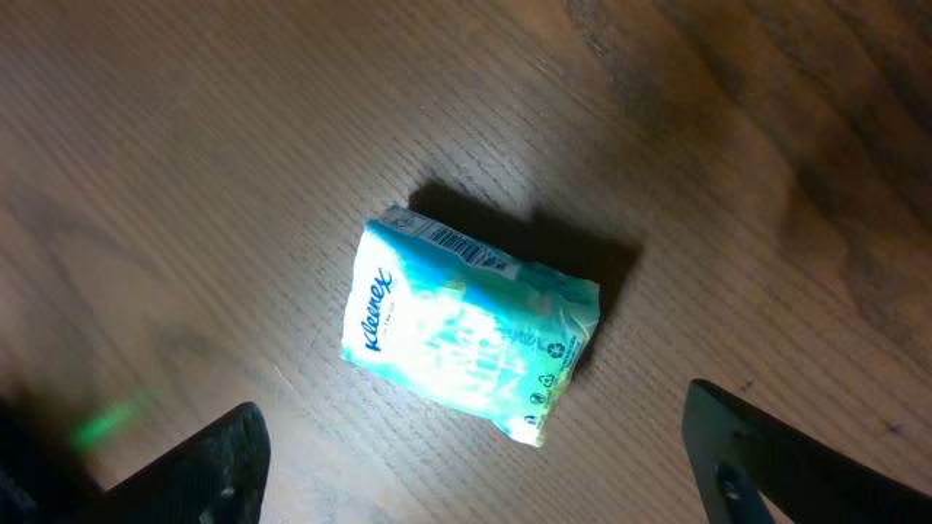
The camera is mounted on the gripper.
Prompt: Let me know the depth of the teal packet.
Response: 132mm

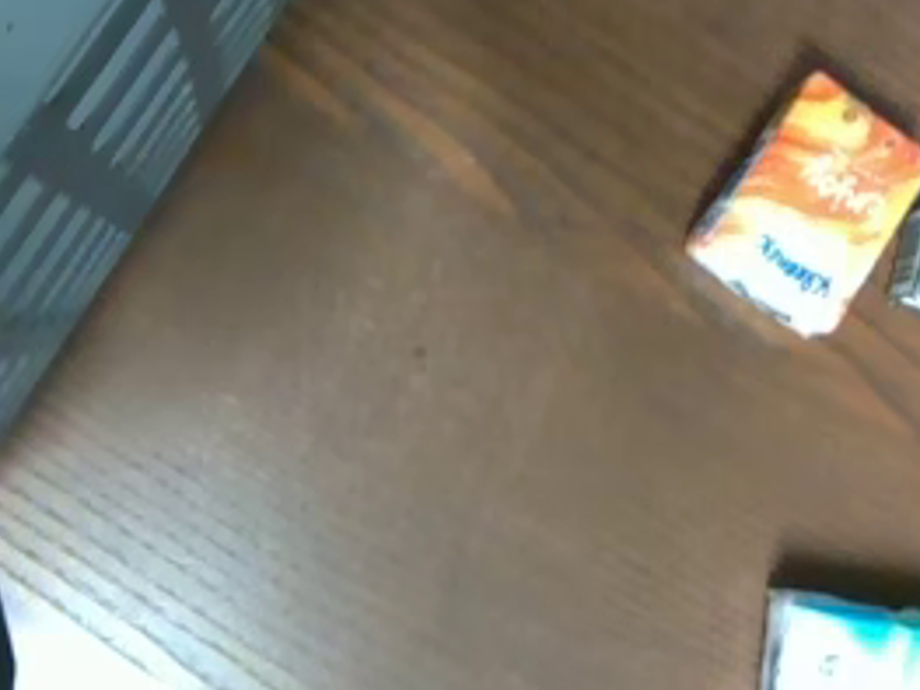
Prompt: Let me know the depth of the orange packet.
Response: 369mm

